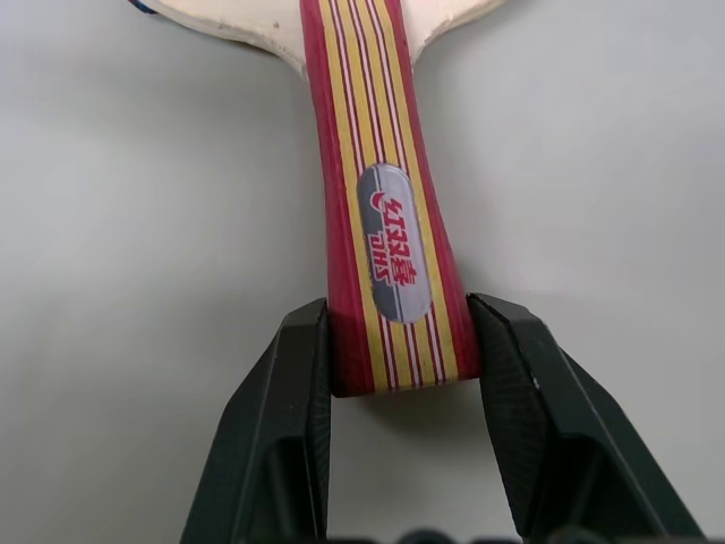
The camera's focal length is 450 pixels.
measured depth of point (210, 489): 5.6 cm
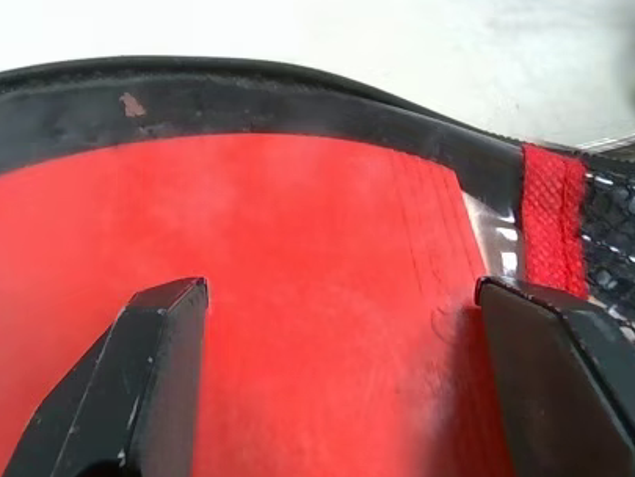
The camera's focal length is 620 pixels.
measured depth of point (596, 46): 18.4 cm
